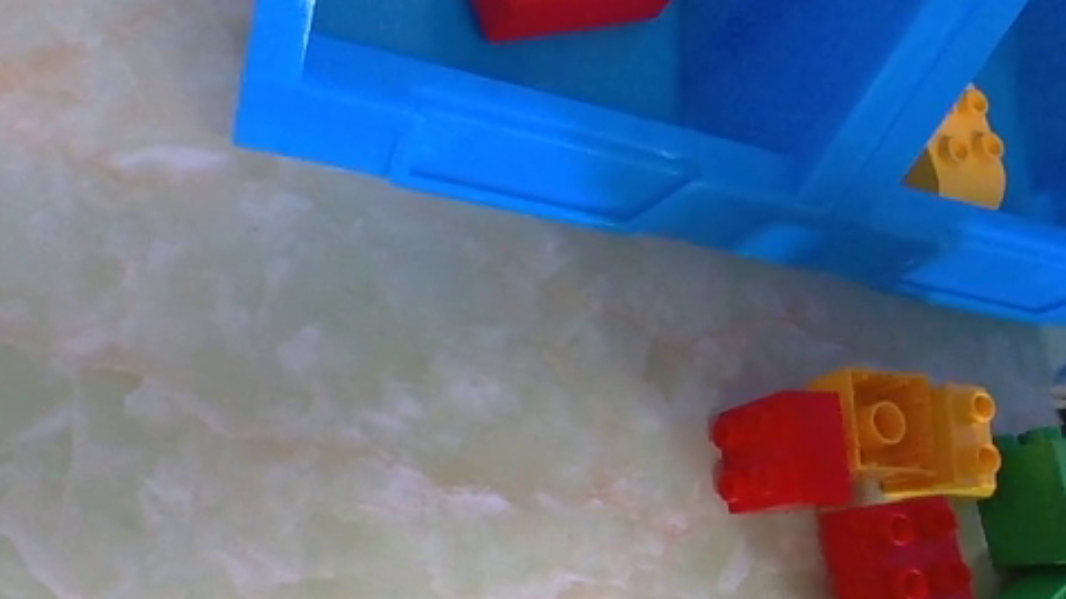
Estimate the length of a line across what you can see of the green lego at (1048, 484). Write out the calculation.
Physical size ~ 4.2 cm
Opposite edges: (1038, 429), (1064, 563)
Apparent size = sqrt((1064 - 1038)**2 + (563 - 429)**2) = 136 px
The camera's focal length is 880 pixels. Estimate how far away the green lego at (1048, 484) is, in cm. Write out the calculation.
Depth = focal length * physical size / apparent size = 880 * 4.2 / 136 = 27.2 cm
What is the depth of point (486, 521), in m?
0.24
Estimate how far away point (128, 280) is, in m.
0.23
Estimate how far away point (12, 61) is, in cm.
22.8
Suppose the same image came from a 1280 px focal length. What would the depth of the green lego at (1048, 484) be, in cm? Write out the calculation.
Depth = focal length * physical size / apparent size = 1280 * 4.2 / 136 = 39.5 cm
